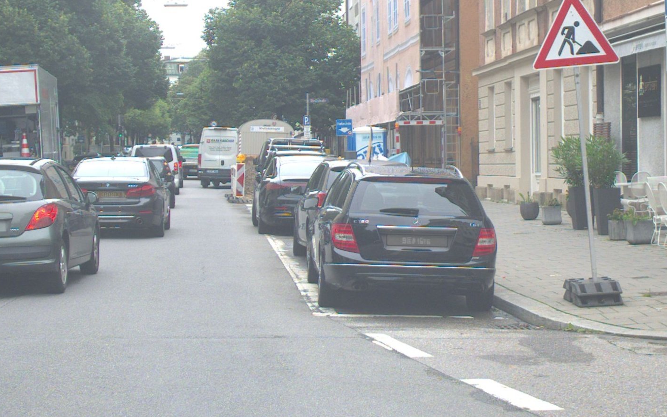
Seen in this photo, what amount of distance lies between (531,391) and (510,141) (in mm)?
36138

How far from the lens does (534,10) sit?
40.9 m

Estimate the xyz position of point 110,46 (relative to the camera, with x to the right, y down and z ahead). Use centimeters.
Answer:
(-845, -608, 6096)

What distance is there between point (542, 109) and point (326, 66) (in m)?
36.7

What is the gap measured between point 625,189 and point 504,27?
20452mm

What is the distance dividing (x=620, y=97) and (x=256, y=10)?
44.9m

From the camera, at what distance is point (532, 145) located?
41611 millimetres

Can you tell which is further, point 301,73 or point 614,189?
point 301,73

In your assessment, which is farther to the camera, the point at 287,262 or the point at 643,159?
the point at 643,159

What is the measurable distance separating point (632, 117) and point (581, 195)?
6.06 ft

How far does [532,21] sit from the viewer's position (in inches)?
1611

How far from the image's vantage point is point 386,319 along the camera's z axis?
15330mm

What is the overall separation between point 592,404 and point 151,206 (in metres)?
18.7

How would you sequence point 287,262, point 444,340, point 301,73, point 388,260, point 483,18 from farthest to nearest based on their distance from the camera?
point 301,73 → point 483,18 → point 287,262 → point 388,260 → point 444,340

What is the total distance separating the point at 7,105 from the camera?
4479 centimetres

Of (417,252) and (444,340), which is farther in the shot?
(417,252)

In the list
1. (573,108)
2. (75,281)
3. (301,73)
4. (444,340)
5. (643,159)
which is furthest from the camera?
(301,73)

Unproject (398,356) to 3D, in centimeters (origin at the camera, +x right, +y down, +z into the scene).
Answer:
(50, 112, 1236)

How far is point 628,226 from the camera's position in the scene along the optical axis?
81.4 feet

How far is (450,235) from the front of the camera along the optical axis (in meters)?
15.5

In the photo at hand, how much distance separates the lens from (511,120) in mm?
44612

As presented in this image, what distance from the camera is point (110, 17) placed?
2411 inches

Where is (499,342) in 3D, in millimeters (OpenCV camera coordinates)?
(1371, 1094, 13415)
